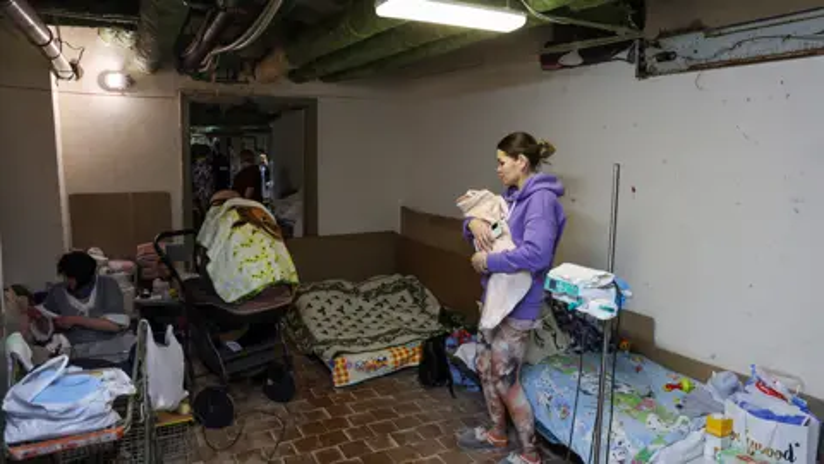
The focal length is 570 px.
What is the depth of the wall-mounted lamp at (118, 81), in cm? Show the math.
Edge pixels: (97, 80), (134, 82)
Actual size ≈ 31.6 cm
Apparent size = √((134 − 97)² + (82 − 80)²) = 37 px
Depth = focal length × actual size / apparent size = 570 × 31.6 / 37 = 486.8 cm
